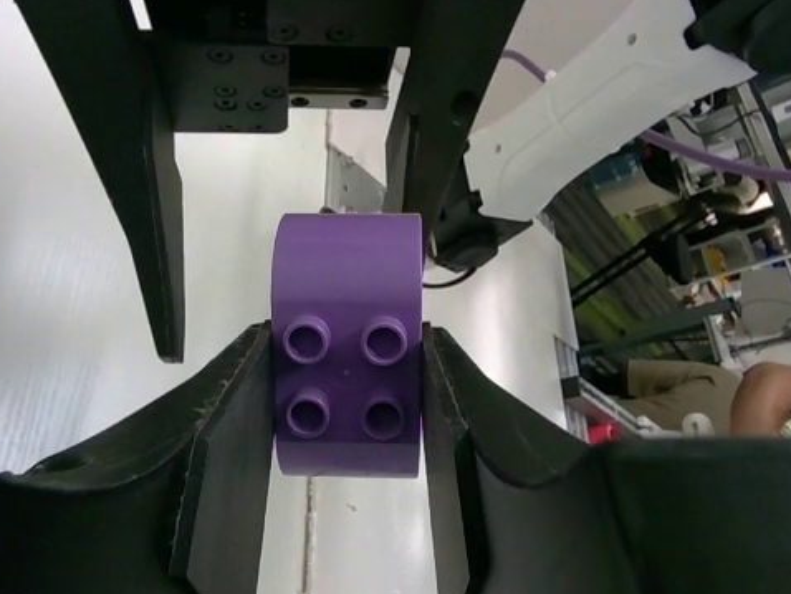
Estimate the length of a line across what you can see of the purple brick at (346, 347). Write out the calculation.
Physical span: about 5.8 cm
Opposite edges: (346, 215), (346, 475)
Span in the image = 475 - 215 = 260 px
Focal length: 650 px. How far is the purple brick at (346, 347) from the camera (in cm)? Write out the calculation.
Depth = focal length * physical span / span in the image = 650 * 5.8 / 260 = 14.5 cm
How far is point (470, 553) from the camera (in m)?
0.075
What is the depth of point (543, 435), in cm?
8.3
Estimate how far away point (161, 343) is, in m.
0.188
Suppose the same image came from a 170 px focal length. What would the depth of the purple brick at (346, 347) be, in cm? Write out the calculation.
Depth = focal length * physical span / span in the image = 170 * 5.8 / 260 = 3.8 cm
